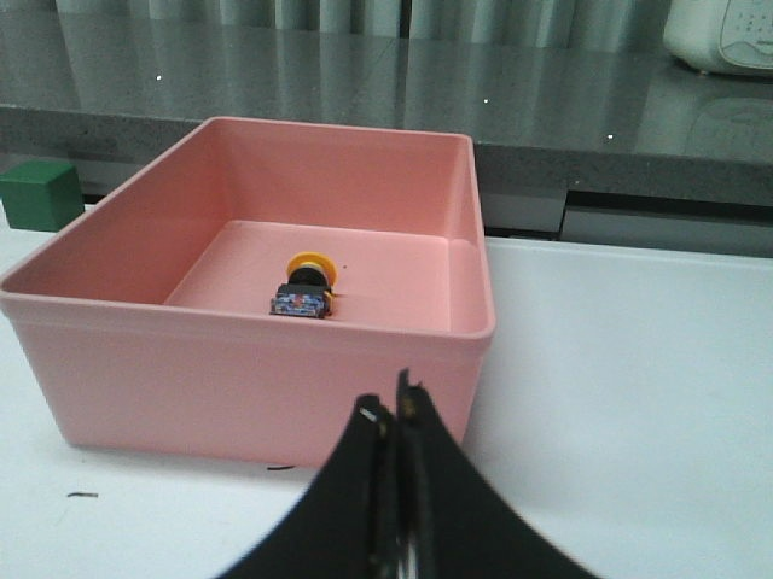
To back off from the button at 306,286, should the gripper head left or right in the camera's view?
right
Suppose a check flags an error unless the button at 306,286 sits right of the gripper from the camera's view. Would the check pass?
no
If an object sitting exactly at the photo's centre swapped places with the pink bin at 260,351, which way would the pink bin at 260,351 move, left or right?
right
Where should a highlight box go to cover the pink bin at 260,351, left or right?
left
